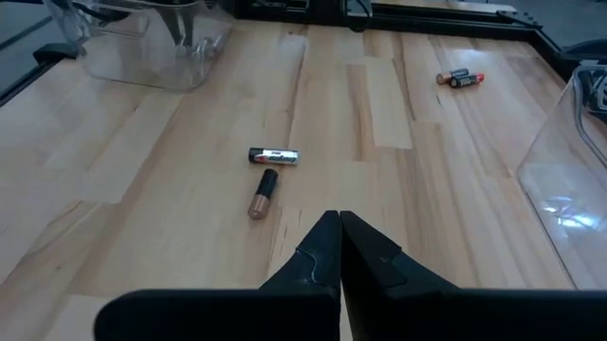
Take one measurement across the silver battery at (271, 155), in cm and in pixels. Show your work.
Physical span: about 4.8 cm
Endpoints: (248, 155), (298, 157)
Span in pixels = sqrt((298 - 248)^2 + (157 - 155)^2) = 50 px
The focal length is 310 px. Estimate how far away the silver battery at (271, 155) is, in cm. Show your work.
Distance from the camera = focal length * physical span / span in pixels = 310 * 4.8 / 50 = 29.8 cm
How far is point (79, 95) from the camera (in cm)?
37.4
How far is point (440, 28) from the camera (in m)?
0.536
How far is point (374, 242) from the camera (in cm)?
7.9
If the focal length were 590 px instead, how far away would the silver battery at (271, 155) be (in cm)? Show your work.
Distance from the camera = focal length * physical span / span in pixels = 590 * 4.8 / 50 = 56.6 cm
